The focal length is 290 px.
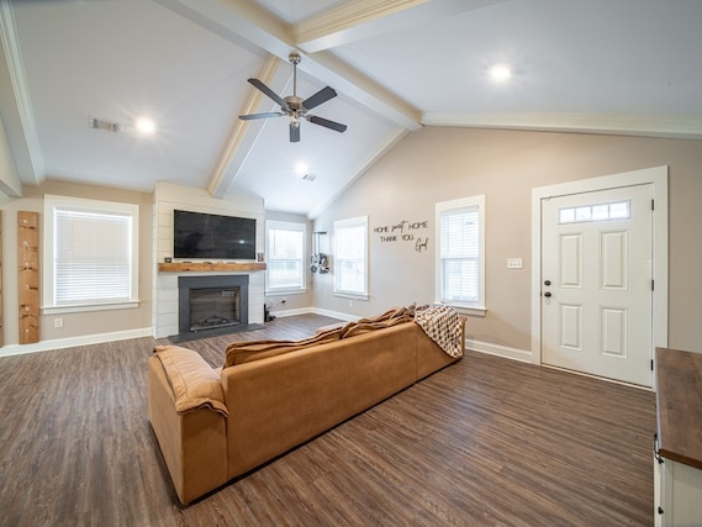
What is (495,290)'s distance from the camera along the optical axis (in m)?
4.07

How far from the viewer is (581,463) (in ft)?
6.24

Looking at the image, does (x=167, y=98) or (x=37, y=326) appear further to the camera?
(x=37, y=326)

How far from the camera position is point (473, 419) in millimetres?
2420

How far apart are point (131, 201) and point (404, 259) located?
4.86m

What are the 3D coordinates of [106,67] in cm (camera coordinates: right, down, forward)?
(-252, -202, 296)

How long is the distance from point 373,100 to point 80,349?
5.51 metres

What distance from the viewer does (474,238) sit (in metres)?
4.31

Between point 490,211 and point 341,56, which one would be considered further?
point 490,211

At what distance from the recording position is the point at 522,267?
12.5 feet

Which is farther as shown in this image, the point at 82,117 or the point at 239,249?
the point at 239,249

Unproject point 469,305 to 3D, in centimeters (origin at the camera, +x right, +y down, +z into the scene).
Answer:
(175, 62, 432)

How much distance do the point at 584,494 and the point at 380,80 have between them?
4.18m

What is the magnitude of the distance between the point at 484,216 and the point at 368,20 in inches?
111

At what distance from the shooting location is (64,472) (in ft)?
5.88

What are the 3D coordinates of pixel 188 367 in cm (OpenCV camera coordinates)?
(-104, 66, 183)

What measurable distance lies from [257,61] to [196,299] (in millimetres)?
4041

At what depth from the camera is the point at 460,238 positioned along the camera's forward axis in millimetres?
4466

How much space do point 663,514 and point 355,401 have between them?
5.94ft

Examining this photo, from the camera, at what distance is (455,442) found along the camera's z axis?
2.11 m

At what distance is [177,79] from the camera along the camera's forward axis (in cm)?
324

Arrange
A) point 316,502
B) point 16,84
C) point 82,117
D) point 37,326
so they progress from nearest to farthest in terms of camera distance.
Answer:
point 316,502 → point 16,84 → point 82,117 → point 37,326

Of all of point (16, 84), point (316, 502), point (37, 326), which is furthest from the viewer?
point (37, 326)
